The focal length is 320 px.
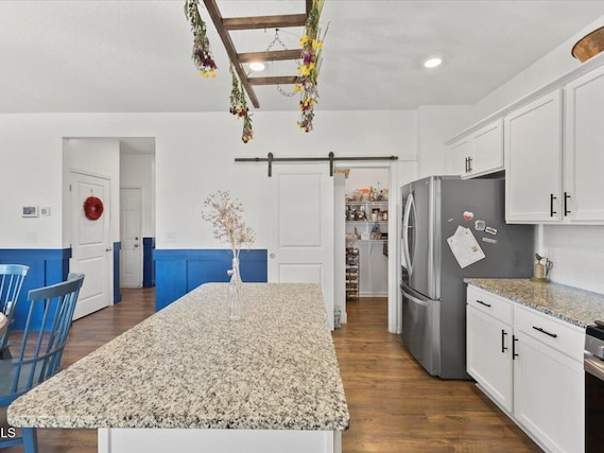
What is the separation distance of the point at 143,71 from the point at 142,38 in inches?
22.1

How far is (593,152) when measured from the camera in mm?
1758

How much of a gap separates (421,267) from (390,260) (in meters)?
0.96

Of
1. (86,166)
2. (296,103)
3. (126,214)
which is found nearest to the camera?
(296,103)

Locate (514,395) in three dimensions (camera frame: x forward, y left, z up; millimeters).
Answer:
(2002, -1310, -1043)

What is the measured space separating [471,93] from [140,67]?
10.4 ft

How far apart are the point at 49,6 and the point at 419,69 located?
2.71 m

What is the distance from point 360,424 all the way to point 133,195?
18.5 ft

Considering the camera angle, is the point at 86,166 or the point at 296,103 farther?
the point at 86,166

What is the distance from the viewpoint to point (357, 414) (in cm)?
221

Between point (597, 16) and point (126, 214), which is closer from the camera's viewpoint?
point (597, 16)

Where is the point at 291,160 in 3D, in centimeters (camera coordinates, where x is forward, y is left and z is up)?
(383, 13, 78)

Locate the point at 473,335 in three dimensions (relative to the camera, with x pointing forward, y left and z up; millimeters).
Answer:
(2477, -1315, -837)

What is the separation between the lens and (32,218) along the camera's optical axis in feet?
12.5

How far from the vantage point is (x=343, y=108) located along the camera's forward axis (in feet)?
12.3

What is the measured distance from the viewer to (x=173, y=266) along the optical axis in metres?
3.84

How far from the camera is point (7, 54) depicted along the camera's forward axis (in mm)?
2522

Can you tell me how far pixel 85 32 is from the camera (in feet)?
7.27

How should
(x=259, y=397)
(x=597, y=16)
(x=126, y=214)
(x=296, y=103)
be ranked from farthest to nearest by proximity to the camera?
(x=126, y=214), (x=296, y=103), (x=597, y=16), (x=259, y=397)

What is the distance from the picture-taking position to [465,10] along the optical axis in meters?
2.01

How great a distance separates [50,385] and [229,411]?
20.3 inches

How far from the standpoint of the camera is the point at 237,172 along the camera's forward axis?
3.85 meters

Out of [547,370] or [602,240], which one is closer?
[547,370]
